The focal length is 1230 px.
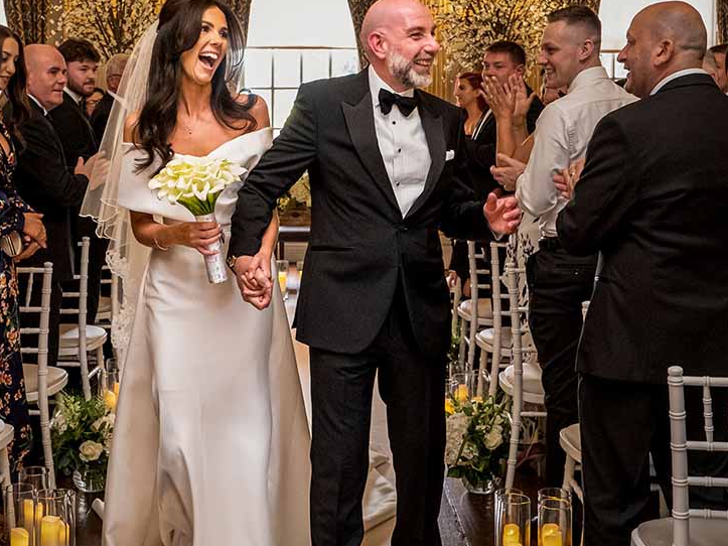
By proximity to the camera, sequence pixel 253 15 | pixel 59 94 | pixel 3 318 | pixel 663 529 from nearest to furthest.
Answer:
pixel 663 529
pixel 3 318
pixel 59 94
pixel 253 15

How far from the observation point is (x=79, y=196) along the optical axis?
6192 mm

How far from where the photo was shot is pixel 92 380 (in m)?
7.11

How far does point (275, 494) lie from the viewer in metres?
4.36

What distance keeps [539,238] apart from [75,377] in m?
3.01

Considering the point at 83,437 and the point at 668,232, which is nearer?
the point at 668,232

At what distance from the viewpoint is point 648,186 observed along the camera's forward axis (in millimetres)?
3698

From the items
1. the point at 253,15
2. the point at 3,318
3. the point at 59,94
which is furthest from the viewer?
the point at 253,15

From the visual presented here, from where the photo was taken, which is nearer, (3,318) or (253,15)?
(3,318)

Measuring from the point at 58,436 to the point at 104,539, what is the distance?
132 cm

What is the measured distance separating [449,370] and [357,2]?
5.79 metres

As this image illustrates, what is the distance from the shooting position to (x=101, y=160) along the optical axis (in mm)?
5044

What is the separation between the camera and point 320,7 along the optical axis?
1303cm

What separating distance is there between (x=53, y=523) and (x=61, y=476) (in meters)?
1.49

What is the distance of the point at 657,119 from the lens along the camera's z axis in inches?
146

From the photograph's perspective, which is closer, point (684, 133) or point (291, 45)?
point (684, 133)

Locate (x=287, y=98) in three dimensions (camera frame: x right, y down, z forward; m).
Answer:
(-0.82, -1.88, 13.13)

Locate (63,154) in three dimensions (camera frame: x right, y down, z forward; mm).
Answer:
(-1609, -634, 6486)

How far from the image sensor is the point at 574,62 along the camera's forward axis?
5.26 metres

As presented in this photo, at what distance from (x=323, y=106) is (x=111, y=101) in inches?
173

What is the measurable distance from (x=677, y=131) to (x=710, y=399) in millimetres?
896

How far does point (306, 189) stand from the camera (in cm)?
1106

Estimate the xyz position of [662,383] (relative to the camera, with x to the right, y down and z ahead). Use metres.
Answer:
(0.89, 0.33, 3.74)
